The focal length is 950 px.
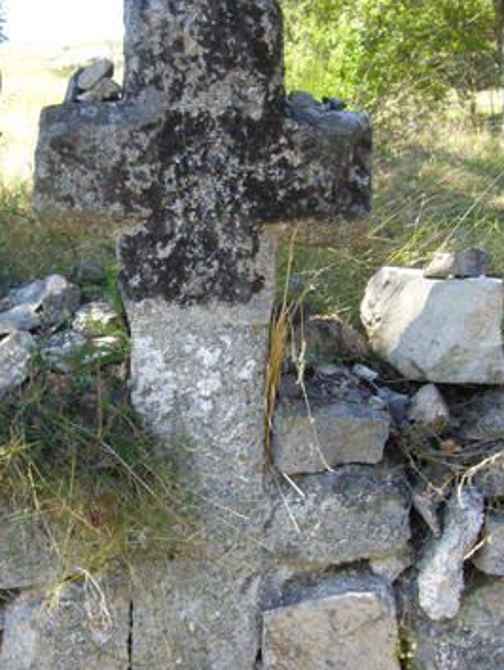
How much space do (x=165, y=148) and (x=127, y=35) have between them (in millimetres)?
272

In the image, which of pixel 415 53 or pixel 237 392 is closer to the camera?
pixel 237 392

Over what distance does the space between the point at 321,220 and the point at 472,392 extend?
0.66m

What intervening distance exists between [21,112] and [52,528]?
6.81 m

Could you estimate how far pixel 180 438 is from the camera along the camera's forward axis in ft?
7.43

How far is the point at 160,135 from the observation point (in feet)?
7.02

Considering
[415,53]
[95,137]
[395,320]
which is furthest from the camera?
[415,53]

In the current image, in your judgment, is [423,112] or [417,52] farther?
[417,52]

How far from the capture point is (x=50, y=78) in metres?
18.6

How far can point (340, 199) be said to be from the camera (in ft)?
7.27

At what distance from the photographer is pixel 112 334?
2.45 m

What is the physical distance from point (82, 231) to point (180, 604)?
92cm

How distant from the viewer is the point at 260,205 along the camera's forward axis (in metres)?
2.20

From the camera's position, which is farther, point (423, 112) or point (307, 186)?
point (423, 112)

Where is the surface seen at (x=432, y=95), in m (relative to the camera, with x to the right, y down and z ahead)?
(1.52, -2.02, 8.06)

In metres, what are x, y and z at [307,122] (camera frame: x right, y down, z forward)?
(0.13, -0.49, 2.18)

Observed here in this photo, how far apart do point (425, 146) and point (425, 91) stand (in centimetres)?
259

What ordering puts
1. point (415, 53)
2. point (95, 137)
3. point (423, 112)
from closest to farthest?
point (95, 137)
point (423, 112)
point (415, 53)

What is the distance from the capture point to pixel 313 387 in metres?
2.38

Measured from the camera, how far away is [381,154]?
17.9 feet

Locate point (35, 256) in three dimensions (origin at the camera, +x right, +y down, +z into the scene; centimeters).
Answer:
(-74, -27, 322)

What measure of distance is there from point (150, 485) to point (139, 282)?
47cm

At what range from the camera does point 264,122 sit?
2168mm
